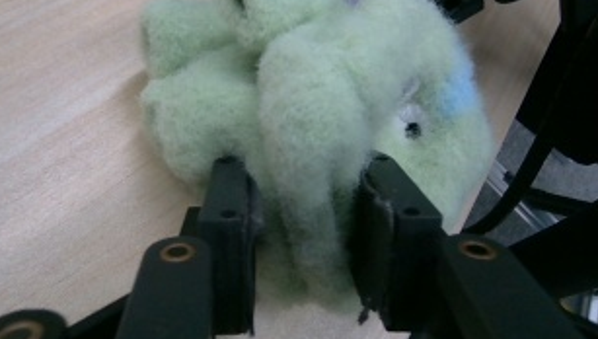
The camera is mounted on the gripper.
Distance, point [425, 297] to the plush toy at [312, 104], in centimeters? Tell me briefly. Answer: ~4.2 cm
What's the depth of the plush toy at [312, 104] in this frame, in centimeters? Tell me briefly. Answer: Depth: 8.8 cm.
Which would the camera see as farther away: point [425, 297] or point [439, 59]? Tell me briefly. Answer: Point [439, 59], by depth.
For this image, determine the depth of point [244, 263]. Report lengths in centimeters. Answer in a sentence. Answer: The depth is 7.4 cm.
How far off is point [429, 324] from whoever took this picture, in centimeters? Answer in a sentence. Answer: It's 7.5 cm away.
Give the depth of point [450, 8] relative to the camera. Report lengths in centimeters. Answer in a sentence. Answer: It's about 13.3 cm away.
Quick one: how much further out is point [507, 125] than point [408, 195], in centimeters? Answer in a sentence. Answer: I'd say 12.2 cm.
Length of the straight line joining point [439, 59] and point [244, 263], in centimeters? Answer in a sentence. Answer: The distance is about 7.5 cm.
